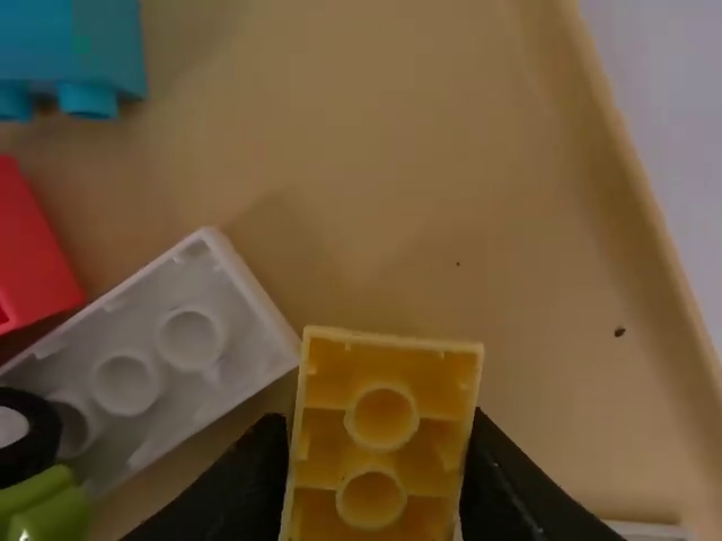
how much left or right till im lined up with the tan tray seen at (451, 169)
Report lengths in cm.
Roughly 1.7 centimetres to the right.

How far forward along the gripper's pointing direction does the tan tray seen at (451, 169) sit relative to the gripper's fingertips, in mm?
Approx. 26 millimetres.

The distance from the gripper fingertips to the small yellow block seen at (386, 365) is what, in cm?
2.3 centimetres away.

